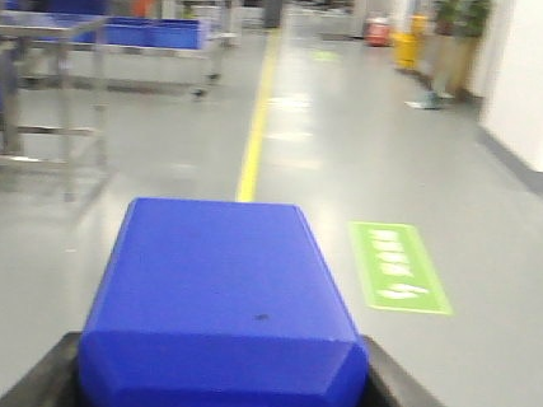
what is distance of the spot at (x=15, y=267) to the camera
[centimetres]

The depth is 222.4 cm.

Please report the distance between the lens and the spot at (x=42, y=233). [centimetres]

Depth: 250.7 cm.

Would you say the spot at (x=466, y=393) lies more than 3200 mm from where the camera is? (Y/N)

N

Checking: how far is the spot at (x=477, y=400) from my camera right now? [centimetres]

174.7 cm.

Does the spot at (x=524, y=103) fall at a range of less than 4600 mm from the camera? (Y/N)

Y

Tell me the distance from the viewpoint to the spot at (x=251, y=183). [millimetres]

It's about 3208 mm away.

